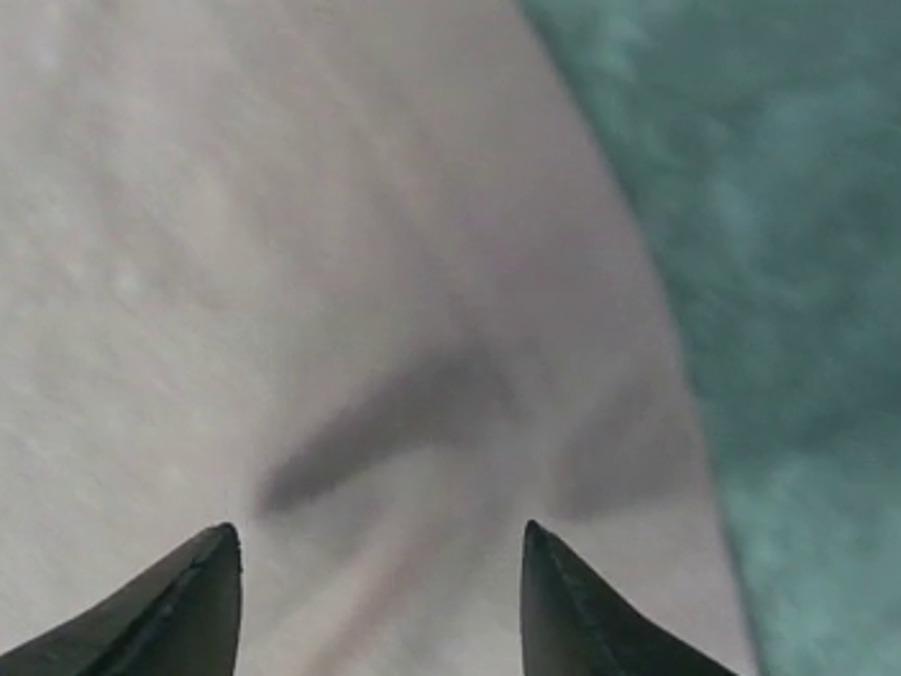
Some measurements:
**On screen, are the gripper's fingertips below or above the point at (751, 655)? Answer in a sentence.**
In the camera image, the gripper's fingertips are above the point at (751, 655).

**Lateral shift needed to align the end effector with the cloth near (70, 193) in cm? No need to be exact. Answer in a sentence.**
The lateral offset of the cloth near (70, 193) from the gripper fingertips is 4 centimeters to the left.

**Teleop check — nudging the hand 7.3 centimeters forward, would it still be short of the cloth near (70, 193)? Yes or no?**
no

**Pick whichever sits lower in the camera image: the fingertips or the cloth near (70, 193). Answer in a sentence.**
In the camera image, the fingertips appear lower than the cloth near (70, 193).

